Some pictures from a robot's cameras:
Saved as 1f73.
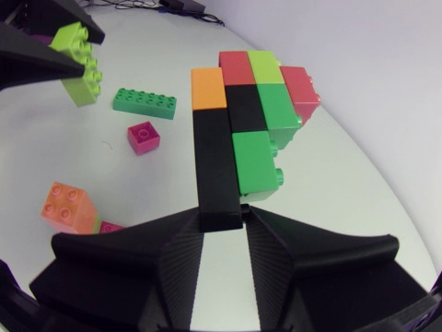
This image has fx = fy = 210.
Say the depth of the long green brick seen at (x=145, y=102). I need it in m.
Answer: 0.282
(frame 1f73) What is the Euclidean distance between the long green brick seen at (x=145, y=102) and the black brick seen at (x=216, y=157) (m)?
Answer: 0.215
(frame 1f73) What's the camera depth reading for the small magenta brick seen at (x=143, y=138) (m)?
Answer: 0.242
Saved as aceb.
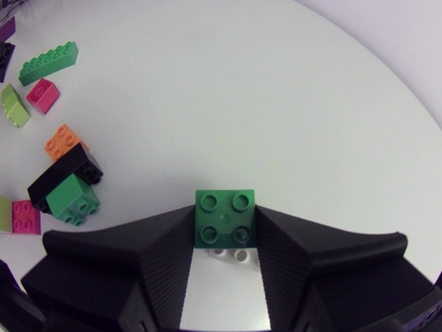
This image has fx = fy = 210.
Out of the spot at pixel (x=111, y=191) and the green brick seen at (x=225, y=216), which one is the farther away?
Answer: spot at pixel (x=111, y=191)
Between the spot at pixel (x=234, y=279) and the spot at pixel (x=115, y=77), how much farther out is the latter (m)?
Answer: 0.055
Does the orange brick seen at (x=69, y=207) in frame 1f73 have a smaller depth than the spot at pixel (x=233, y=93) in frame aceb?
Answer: Yes
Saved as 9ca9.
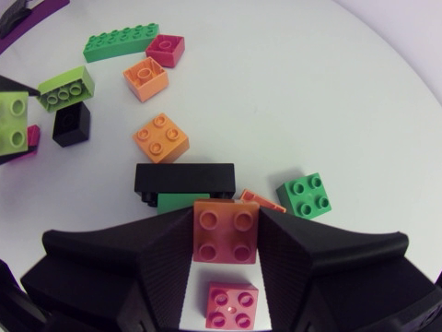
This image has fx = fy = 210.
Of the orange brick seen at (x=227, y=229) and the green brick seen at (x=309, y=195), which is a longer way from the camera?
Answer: green brick
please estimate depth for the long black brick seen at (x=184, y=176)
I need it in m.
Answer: 0.128
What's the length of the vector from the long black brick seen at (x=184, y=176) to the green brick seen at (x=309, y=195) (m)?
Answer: 0.090
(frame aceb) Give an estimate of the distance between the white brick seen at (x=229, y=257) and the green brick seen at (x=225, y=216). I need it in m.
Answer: 0.054
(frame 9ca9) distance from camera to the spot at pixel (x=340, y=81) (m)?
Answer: 0.214
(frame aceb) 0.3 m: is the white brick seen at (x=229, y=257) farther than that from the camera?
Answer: No
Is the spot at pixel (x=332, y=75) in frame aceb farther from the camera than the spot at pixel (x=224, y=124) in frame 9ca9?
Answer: Yes
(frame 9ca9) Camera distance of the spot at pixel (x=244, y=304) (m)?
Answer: 0.113
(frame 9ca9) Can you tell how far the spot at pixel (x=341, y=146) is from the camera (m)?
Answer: 0.181
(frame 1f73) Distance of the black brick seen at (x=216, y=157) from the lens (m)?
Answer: 0.116
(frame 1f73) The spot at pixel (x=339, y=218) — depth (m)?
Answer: 0.299
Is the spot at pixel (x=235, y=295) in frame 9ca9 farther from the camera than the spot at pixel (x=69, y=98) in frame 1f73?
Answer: No
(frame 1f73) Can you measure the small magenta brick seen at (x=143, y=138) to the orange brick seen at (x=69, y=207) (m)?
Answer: 0.140
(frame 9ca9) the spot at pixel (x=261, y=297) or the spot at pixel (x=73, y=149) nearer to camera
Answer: spot at pixel (x=261, y=297)
